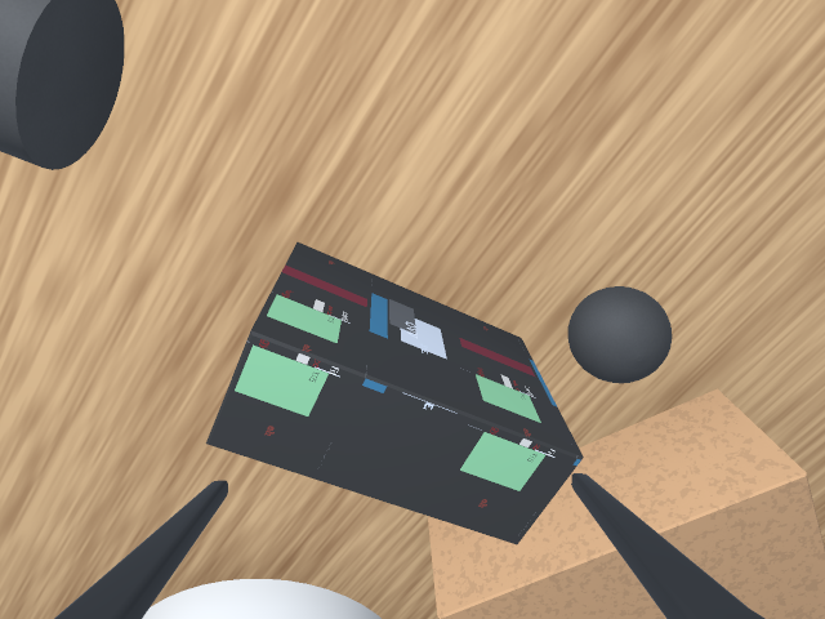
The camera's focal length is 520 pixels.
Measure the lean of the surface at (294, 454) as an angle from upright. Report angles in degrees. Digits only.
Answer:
90
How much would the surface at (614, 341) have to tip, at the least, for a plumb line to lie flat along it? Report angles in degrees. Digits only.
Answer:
56
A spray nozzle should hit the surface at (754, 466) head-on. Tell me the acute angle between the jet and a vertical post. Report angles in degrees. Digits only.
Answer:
90
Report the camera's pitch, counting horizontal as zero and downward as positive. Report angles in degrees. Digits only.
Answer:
65
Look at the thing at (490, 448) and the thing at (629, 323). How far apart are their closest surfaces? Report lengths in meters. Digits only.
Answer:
0.016
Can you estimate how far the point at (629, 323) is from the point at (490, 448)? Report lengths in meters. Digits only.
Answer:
0.078
